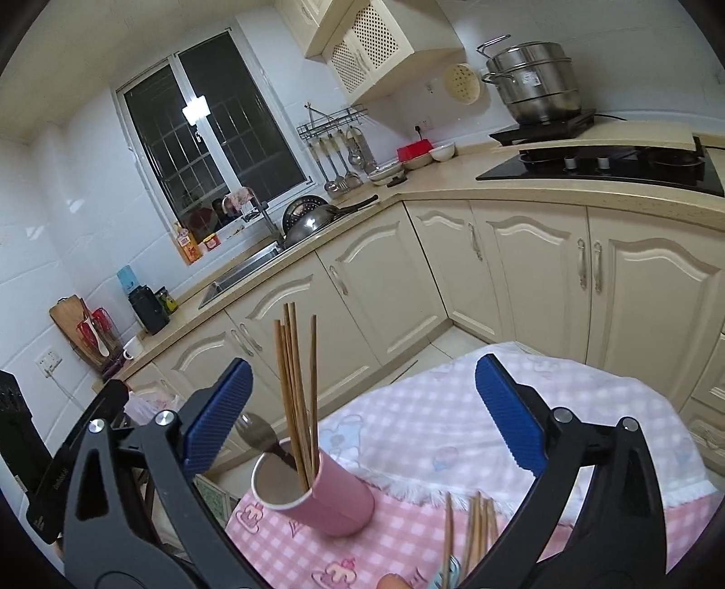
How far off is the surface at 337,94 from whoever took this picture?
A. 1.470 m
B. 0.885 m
A
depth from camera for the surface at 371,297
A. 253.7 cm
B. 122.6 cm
B
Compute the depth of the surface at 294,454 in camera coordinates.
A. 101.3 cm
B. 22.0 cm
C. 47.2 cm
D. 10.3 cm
B
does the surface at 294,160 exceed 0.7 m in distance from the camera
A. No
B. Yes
B
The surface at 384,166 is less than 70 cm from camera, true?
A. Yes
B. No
B
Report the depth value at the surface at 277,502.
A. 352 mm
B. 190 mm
B
